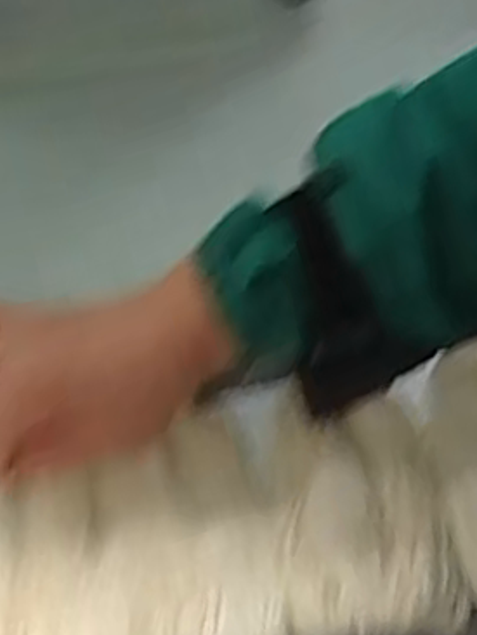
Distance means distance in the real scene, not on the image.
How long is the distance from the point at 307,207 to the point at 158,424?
130 millimetres

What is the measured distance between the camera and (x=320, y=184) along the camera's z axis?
45.9 cm

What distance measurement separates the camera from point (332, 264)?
0.445 metres

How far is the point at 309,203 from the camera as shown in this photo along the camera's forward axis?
0.458m

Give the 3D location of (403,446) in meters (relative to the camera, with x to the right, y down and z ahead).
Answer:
(0.085, 0.066, 0.501)

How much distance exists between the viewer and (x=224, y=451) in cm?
49.6

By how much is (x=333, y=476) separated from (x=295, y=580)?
0.181 feet

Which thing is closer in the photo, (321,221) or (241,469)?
(321,221)

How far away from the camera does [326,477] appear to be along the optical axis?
489mm

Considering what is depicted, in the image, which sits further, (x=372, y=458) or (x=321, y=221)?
(x=372, y=458)

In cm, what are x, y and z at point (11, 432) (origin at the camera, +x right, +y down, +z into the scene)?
(-10.7, 5.4, 47.2)

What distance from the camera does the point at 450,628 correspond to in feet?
1.480

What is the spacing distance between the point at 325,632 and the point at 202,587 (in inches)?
2.39

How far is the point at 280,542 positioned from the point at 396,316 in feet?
0.399

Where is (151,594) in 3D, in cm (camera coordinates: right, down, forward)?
(-4.0, 12.8, 46.4)

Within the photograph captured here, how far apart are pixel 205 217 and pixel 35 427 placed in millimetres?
1642

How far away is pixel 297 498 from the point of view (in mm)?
484

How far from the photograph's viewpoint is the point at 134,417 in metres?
0.482

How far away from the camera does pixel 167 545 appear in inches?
18.74
